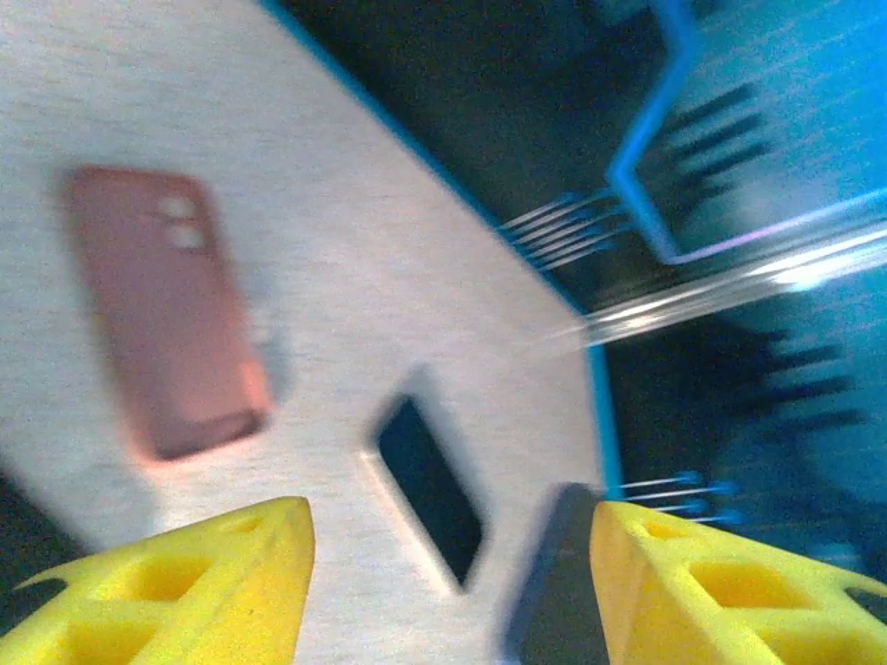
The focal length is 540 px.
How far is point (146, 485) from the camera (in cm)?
24.5
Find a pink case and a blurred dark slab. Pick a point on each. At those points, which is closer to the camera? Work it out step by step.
Pink case: at (168, 324), depth ≈ 27.4 cm
Blurred dark slab: at (430, 489), depth ≈ 39.6 cm
Depths: 27.4 < 39.6
Closer: pink case
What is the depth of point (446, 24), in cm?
47.4
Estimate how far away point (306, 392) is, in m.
0.340
